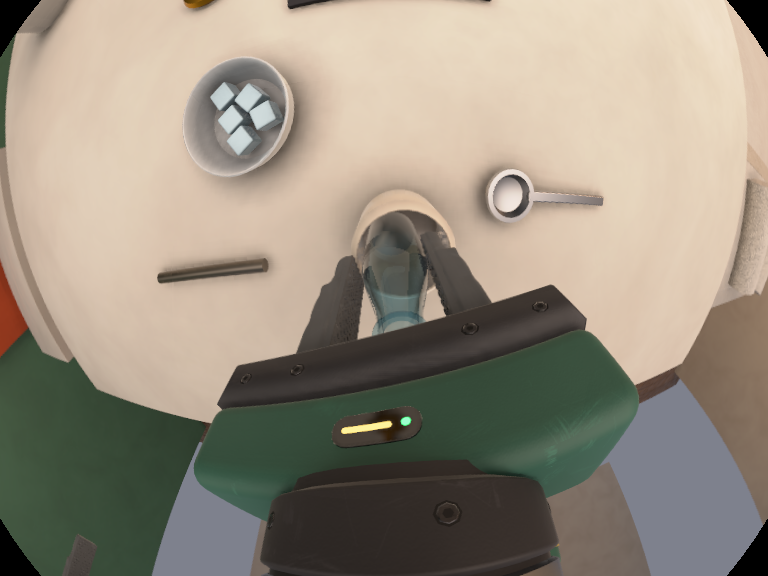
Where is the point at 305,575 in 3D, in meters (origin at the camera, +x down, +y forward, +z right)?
(0.041, 0.022, -0.011)

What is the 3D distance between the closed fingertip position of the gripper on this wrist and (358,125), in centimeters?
13.9

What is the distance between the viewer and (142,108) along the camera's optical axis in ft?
0.594

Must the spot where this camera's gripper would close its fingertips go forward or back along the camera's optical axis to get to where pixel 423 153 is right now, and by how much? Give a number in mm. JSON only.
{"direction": "forward", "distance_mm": 48}

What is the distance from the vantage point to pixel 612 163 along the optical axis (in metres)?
0.219

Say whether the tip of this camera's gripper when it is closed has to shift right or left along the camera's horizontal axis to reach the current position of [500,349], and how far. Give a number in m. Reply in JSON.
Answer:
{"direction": "right", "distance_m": 0.022}

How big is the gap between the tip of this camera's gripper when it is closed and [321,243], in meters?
0.120

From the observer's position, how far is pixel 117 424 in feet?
3.141

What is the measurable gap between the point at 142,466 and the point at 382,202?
229.3 cm

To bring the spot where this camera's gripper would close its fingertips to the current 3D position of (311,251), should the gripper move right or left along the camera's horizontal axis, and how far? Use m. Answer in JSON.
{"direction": "left", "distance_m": 0.083}

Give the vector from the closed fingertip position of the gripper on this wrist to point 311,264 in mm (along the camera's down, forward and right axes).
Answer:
(-6, 104, -85)

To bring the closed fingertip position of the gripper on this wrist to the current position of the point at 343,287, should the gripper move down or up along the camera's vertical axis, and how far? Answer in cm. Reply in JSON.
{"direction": "down", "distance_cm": 1.9}

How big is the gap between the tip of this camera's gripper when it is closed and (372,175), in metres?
0.107

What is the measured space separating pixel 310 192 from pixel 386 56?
15.5 cm

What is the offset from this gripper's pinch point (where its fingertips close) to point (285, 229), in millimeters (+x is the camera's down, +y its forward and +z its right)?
(-43, 84, -109)

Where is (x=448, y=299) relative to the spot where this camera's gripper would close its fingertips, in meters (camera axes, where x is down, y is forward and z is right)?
(0.024, -0.083, 0.020)

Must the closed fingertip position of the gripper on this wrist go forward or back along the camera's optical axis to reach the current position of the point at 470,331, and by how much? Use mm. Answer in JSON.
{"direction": "back", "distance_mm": 119}

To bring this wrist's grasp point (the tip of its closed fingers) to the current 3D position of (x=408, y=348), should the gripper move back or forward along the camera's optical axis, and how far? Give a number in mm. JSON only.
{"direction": "back", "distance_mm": 116}

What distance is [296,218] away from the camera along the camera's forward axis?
0.263 meters

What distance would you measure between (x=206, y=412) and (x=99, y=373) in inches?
17.85
